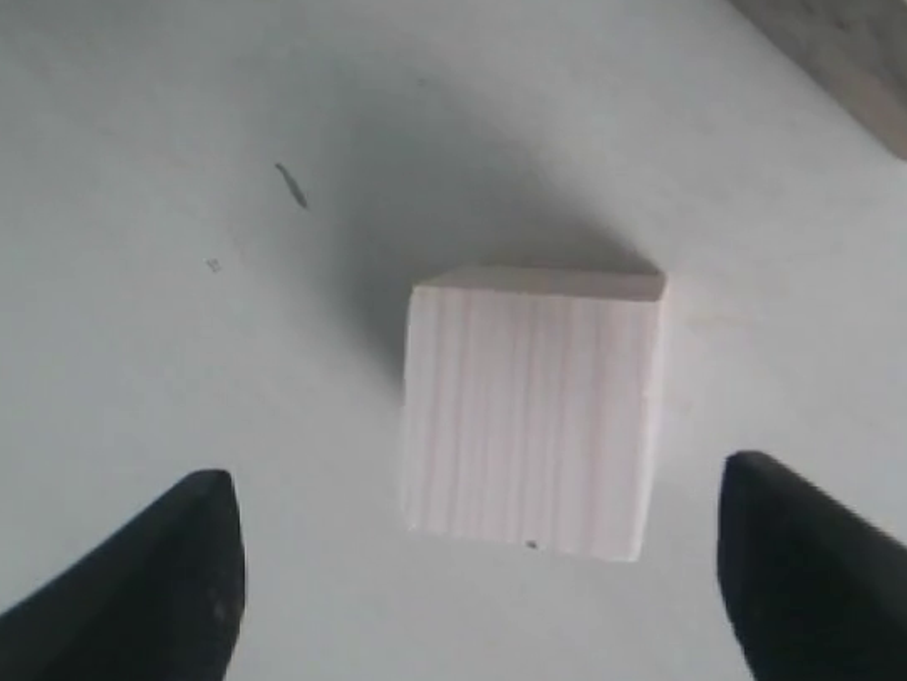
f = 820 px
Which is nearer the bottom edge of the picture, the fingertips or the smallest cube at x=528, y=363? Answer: The fingertips.
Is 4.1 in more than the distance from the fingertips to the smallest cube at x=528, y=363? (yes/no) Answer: Yes.
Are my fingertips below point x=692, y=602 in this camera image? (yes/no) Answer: No.
